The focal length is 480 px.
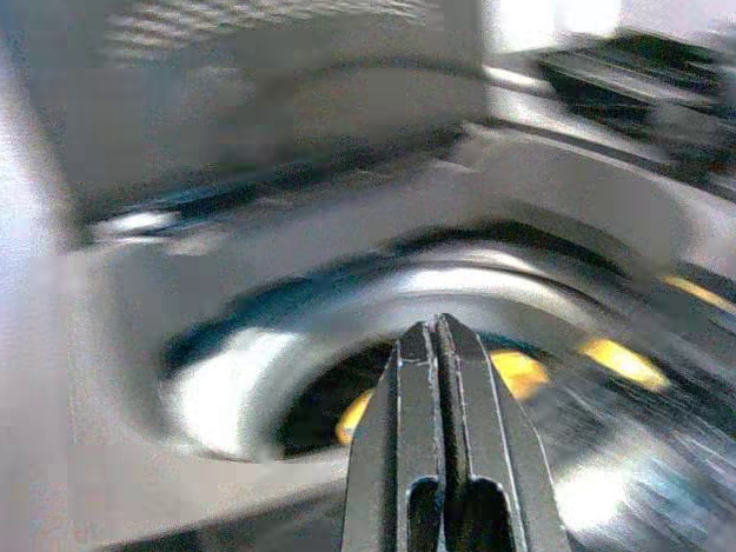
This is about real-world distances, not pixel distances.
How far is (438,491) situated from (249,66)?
0.380m

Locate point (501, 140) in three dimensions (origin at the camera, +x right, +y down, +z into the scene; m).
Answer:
(0.137, -0.139, 0.485)

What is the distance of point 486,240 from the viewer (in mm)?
533

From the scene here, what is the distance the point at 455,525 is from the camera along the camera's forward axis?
0.235 feet

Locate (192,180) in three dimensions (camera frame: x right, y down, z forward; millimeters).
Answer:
(-141, -77, 383)

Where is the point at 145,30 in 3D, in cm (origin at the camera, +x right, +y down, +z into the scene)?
(-15.7, -17.4, 33.3)

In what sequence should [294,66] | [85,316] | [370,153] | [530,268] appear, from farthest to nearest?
[530,268] → [370,153] → [294,66] → [85,316]

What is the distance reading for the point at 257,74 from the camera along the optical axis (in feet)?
1.250

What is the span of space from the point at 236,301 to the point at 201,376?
0.069m

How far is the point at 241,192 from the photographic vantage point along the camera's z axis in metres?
0.406

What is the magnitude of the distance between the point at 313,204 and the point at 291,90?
0.097 meters

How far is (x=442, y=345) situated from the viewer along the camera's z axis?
9.1cm

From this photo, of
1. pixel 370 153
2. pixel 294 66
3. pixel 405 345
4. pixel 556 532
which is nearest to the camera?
pixel 556 532

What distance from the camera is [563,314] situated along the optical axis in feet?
1.682

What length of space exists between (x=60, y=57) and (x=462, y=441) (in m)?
0.369

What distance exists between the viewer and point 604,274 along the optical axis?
0.471m

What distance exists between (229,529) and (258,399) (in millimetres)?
300

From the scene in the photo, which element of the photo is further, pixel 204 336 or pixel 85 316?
pixel 204 336

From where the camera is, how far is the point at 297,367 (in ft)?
1.653

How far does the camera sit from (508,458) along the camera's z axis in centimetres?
7.0

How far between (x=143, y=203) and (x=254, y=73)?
0.445 feet

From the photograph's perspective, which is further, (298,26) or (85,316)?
(298,26)

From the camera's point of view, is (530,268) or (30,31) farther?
(530,268)
